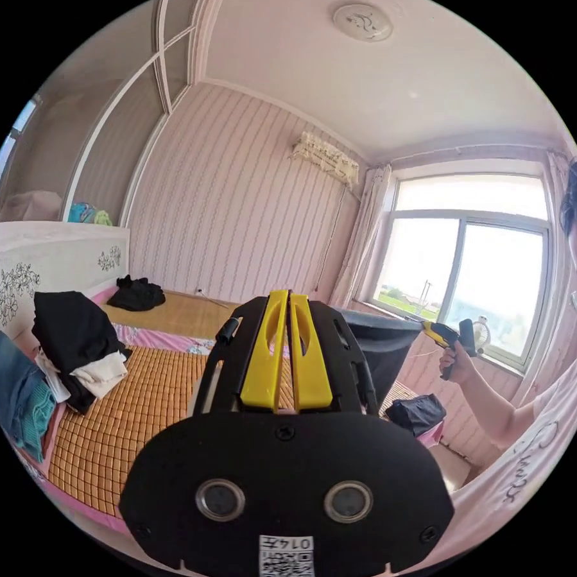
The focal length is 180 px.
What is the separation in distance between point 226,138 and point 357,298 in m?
3.339

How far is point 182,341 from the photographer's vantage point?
4.059ft

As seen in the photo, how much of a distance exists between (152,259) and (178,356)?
1767 millimetres

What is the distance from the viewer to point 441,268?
2.051 m

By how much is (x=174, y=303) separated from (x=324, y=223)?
2574 mm

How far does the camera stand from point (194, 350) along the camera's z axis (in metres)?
1.187

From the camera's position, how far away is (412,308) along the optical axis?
2382mm

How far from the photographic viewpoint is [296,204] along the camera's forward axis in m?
2.680

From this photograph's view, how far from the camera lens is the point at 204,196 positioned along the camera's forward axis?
2142 millimetres

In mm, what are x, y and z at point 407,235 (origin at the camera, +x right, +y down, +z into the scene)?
(2058, -929, 2663)

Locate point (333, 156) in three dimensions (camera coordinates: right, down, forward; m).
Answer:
(0.730, -2.175, 2.460)

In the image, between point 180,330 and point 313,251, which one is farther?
point 313,251

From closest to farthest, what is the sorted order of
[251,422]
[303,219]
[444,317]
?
[251,422] < [444,317] < [303,219]

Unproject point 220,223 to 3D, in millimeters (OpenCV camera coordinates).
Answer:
(-952, -904, 2338)

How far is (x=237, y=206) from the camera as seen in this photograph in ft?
7.741

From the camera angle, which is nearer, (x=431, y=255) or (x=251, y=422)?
(x=251, y=422)

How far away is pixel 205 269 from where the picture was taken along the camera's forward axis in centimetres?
242.3

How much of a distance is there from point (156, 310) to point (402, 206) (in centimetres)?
408.3

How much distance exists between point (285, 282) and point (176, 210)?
6.469 feet

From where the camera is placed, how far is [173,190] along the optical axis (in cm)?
195.0

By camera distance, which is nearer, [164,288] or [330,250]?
[164,288]

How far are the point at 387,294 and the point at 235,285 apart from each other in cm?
250.3

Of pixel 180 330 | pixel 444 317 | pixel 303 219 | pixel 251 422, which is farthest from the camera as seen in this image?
pixel 303 219
